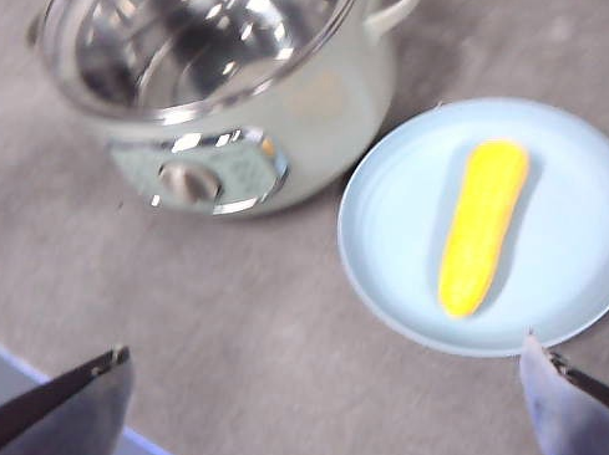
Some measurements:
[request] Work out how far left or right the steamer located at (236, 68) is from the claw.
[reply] 8.4 cm to the left
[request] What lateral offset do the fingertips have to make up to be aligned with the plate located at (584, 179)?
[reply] 17.9 cm to the right
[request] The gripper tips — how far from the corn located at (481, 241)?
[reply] 25.1 cm
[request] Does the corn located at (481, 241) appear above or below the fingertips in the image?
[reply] above
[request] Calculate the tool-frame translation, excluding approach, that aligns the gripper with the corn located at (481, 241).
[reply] 9.7 cm to the right, 5.2 cm down
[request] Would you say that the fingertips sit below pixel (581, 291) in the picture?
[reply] yes
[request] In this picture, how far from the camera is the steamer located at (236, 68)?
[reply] 49.6 cm
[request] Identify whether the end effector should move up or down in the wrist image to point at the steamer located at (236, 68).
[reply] up
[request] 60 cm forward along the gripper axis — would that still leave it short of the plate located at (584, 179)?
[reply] no
